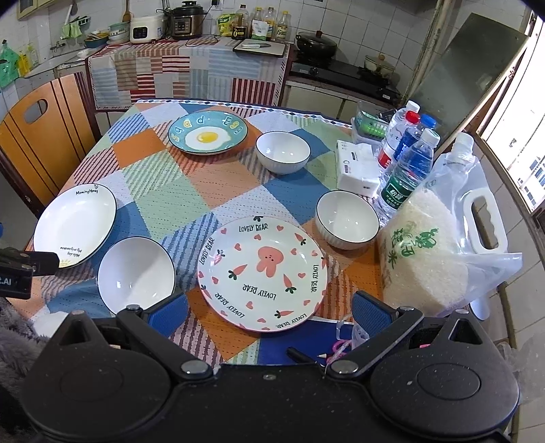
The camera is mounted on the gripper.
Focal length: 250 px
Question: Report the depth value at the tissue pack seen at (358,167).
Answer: Approx. 52.0 cm

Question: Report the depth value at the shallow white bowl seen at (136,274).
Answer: Approx. 35.5 cm

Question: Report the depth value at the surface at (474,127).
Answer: Approx. 67.1 cm

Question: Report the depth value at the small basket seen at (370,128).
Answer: Approx. 58.8 cm

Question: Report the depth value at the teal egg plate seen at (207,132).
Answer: Approx. 60.3 cm

